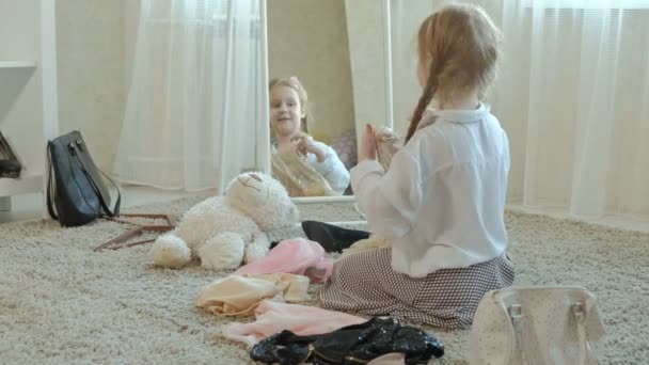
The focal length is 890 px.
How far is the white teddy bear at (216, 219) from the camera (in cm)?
222.9
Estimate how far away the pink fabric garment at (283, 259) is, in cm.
208.8
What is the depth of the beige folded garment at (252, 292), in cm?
184.2
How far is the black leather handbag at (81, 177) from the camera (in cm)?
260.9
